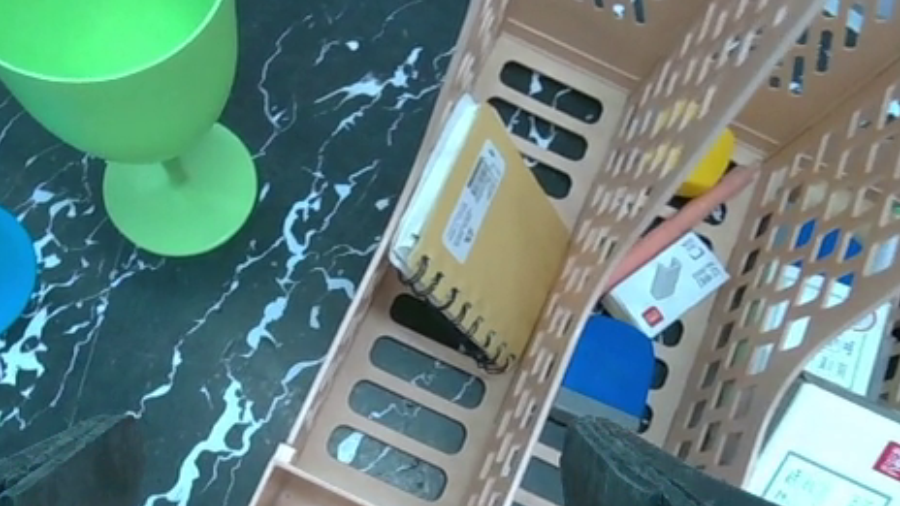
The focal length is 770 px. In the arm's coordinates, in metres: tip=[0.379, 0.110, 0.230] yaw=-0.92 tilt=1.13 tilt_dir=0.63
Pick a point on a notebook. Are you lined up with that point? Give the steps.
Notebook: at (482, 241)
Where the gripper would land if lowered straight down: (332, 479)
Error right in the picture ≈ 0.061 m
Error up in the picture ≈ 0.100 m
Picture right, in the arm's axes = (cos(yaw), sin(yaw)) = (cos(-0.92), sin(-0.92)) = (0.606, -0.796)
Picture up, in the arm's axes = (-sin(yaw), cos(yaw)) = (0.796, 0.606)
Move = error right * picture right + error up * picture up = 0.061 * (0.606, -0.796) + 0.100 * (0.796, 0.606) = (0.117, 0.012) m
New position = tip + move = (0.379, 0.110) + (0.117, 0.012) = (0.496, 0.122) m
Length of the move = sqrt(0.117^2 + 0.012^2) = 0.118 m
Lined up (within 0.02 m)? 0.118 >= 0.02, so no
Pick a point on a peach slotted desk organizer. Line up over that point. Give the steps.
Peach slotted desk organizer: at (807, 6)
Where the gripper would land if lowered straight down: (332, 479)
Error right in the picture ≈ 0.115 m
Error up in the picture ≈ 0.108 m
Picture right, in the arm's axes = (cos(yaw), sin(yaw)) = (cos(-0.92), sin(-0.92)) = (0.606, -0.796)
Picture up, in the arm's axes = (-sin(yaw), cos(yaw)) = (0.796, 0.606)
Move = error right * picture right + error up * picture up = 0.115 * (0.606, -0.796) + 0.108 * (0.796, 0.606) = (0.156, -0.026) m
New position = tip + move = (0.379, 0.110) + (0.156, -0.026) = (0.535, 0.084) m
Length of the move = sqrt(0.156^2 + (-0.026)^2) = 0.158 m
Lined up before the move (within 0.02 m)? 0.158 >= 0.02, so no
